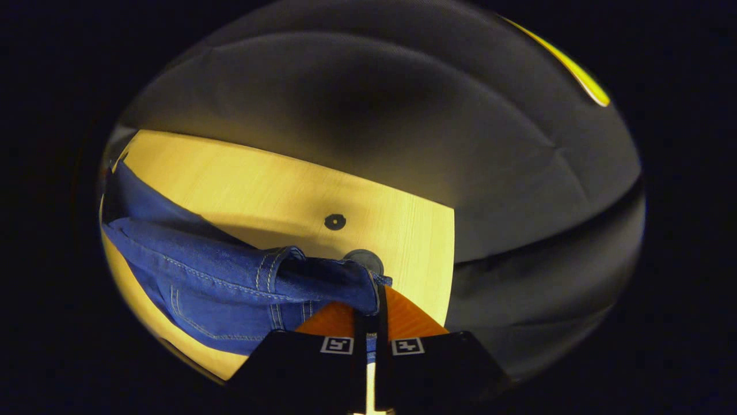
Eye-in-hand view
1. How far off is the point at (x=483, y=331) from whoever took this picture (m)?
~0.372 m.
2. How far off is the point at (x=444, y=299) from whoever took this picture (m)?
~0.250 m.
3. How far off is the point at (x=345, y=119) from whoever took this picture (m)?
~0.181 m.
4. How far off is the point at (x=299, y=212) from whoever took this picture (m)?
~0.257 m.
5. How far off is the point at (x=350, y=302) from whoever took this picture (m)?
~0.110 m.
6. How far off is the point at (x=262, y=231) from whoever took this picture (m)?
~0.228 m.
